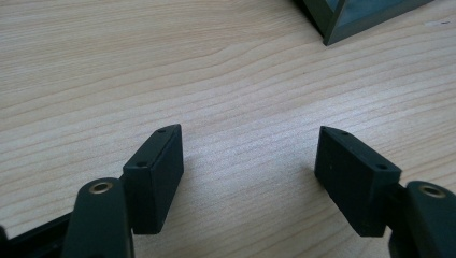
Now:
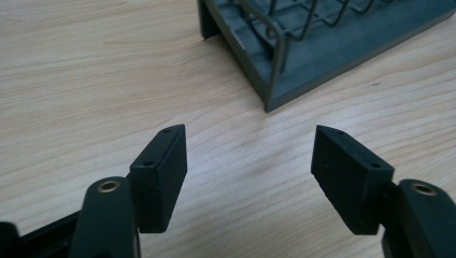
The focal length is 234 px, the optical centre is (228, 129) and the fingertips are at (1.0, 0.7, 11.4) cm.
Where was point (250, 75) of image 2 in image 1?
[309, 9]
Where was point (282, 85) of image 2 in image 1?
[346, 14]
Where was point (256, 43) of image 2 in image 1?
out of view
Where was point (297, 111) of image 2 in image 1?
[359, 45]
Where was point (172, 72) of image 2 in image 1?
[222, 7]
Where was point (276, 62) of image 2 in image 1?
out of view
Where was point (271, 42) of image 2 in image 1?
out of view
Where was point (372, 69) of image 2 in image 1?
[440, 8]
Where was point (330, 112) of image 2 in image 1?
[395, 47]
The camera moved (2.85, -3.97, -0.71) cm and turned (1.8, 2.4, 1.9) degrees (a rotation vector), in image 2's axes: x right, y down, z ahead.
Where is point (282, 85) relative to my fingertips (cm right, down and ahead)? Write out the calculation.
Match in image 1: (346, 14)
Lens distortion: small
With the camera's turn undone = (346, 14) rotated by (-1.8, -2.4, -1.9) degrees = (329, 22)
Shift in y = 22 - 85 = -63 px
Pixels from centre = 22 - 129 = -107 px
Depth = (focal length × move down - pixels from centre × move ahead) / shift = (234 × (-3.97) - (-107) × (-0.71)) / (-63) = (-928.98 - 75.97) / (-63) = -1004.95 / (-63) = 16.0 cm
Right of the camera = (x - centre x) × depth / focal length = (282 - 228) × 16.0 / 234 = 3.7 cm
Down from the camera = (y - centre y) × depth / focal length = (85 - 129) × 16.0 / 234 = -3.0 cm
From the fingertips = (right, down, depth) - fingertips = (3.7, -3.0, 16.0) - (1.0, 0.7, 11.4) = (2.7, -3.7, 4.6) cm
If I closed now, would that point be between the fingertips? no
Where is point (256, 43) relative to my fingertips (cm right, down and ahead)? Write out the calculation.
Match in image 1: out of view, so can't triangulate
Depth ≈ 15.3 cm
Right of the camera = (x - centre x) × depth / focal length = (256 - 228) × 15.3 / 234 = 1.8 cm
Down from the camera = (y - centre y) × depth / focal length = (43 - 129) × 15.3 / 234 = -5.6 cm
From the fingertips = (right, down, depth) - fingertips = (1.8, -5.6, 15.3) - (1.0, 0.7, 11.4) = (0.8, -6.3, 3.9) cm
If I closed now, would that point be between the fingertips? no
